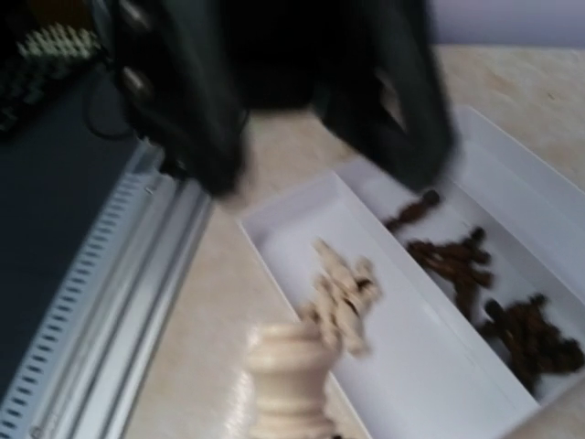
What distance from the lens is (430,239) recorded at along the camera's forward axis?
401 mm

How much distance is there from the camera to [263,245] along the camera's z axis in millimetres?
433

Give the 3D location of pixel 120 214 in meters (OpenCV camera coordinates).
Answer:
(-0.185, -0.006, 0.498)

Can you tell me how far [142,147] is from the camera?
0.572m

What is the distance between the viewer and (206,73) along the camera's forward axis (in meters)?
0.093

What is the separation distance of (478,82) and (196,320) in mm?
430

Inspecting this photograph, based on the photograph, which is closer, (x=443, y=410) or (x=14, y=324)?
(x=443, y=410)

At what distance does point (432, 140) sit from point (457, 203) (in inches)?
13.01

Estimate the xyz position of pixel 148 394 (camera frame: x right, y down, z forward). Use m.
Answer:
(-0.113, 0.141, 0.355)

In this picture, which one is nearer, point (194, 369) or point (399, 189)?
point (194, 369)

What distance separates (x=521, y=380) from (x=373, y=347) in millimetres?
111

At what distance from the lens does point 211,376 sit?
1.172 feet

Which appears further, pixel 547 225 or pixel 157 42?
pixel 547 225

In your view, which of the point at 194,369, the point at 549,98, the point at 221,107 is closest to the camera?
the point at 221,107

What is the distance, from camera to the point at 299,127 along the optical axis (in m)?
0.542

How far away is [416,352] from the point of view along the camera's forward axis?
0.336 meters

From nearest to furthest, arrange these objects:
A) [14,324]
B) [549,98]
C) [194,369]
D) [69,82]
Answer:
[194,369] < [14,324] < [549,98] < [69,82]

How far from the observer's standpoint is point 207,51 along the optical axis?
0.095 m

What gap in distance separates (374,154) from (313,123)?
41.5 cm

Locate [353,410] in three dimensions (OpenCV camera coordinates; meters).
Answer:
(0.043, 0.126, 0.296)

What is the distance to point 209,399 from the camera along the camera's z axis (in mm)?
344

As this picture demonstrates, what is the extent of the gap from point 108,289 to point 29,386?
11.6 centimetres

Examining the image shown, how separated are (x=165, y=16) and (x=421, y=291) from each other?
31.2 cm
